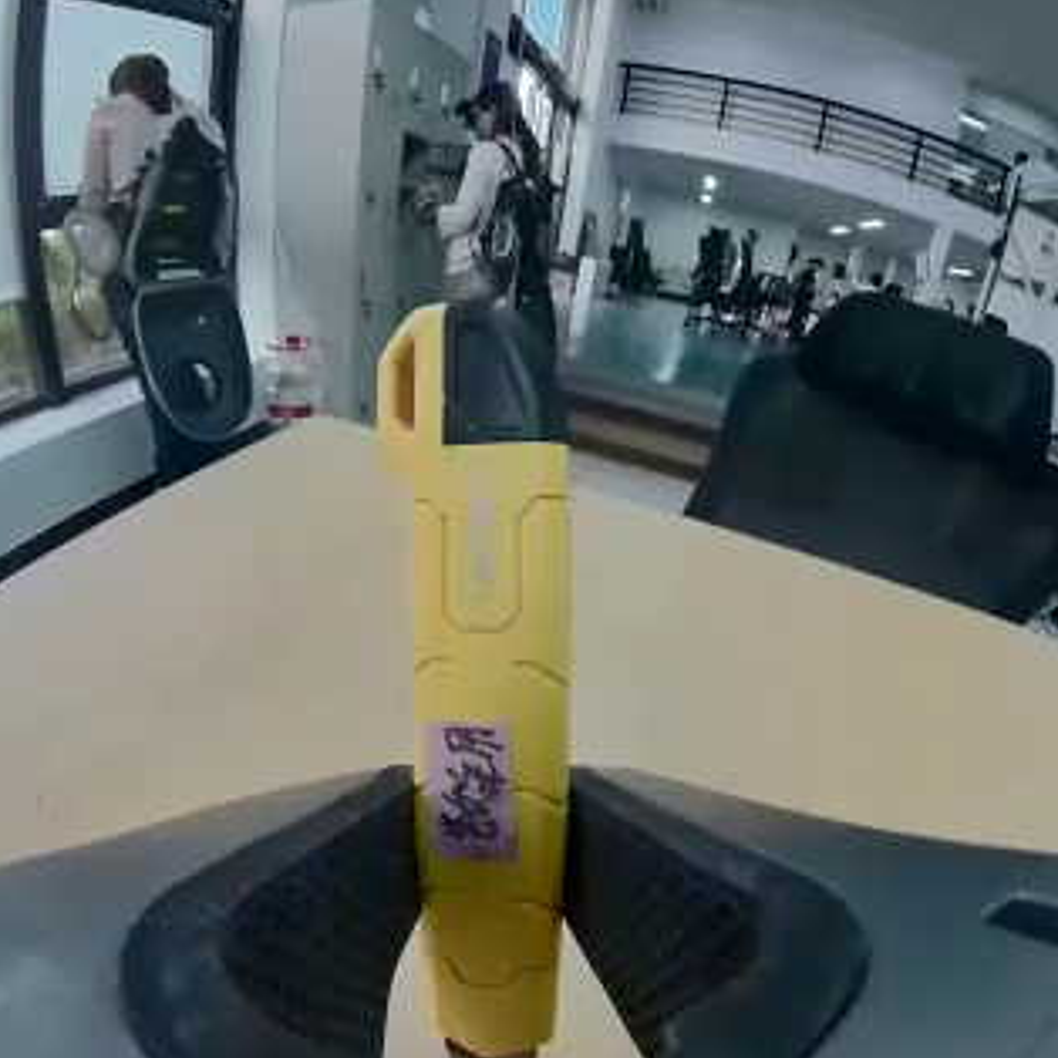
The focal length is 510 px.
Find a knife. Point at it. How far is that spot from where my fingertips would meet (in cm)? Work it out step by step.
Where the fingertips would meet: pixel (515, 754), depth: about 11.0 cm
Knife: pixel (486, 678), depth: about 8.7 cm
Ahead = object depth - fingertip depth = 8.7 - 11.0 = -2.3 cm
Right of the fingertips: about -0.7 cm
Down from the fingertips: about -2.5 cm
Straight-line distance = sqrt(ahead^2 + right^2 + down^2) = sqrt((-2.3)^2 + (-0.7)^2 + (-2.5)^2) = 3.5 cm
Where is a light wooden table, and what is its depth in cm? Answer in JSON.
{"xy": [69, 678], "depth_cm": 27.3}
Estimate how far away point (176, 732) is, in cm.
26.0
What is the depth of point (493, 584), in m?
0.087
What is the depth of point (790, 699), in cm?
32.5
